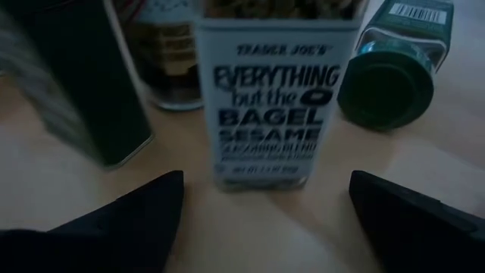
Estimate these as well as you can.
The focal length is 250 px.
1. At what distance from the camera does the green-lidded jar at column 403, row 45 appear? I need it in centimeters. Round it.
11 cm
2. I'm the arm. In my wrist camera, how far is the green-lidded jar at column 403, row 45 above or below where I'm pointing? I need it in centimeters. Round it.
up by 6 cm
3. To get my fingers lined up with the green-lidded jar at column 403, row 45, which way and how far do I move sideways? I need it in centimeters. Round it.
right by 6 cm
